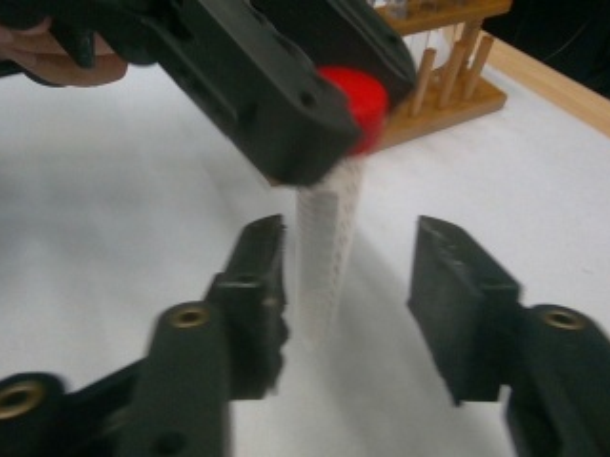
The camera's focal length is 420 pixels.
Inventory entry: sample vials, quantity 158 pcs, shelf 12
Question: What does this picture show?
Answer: A dark gripper holds a clear tube by its red cap above a white surface, with another gripper's open jaws in the foreground and a wooden rack behind.

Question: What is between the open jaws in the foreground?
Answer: The lower part of a clear tube is between the open jaws.

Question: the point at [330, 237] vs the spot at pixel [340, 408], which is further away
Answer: the spot at pixel [340, 408]

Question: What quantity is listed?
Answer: 158 pcs

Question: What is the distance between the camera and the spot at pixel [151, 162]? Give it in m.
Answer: about 0.323m

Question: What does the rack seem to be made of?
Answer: The rack seems to be made of wood.

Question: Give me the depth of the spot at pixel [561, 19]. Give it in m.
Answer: about 1.280m

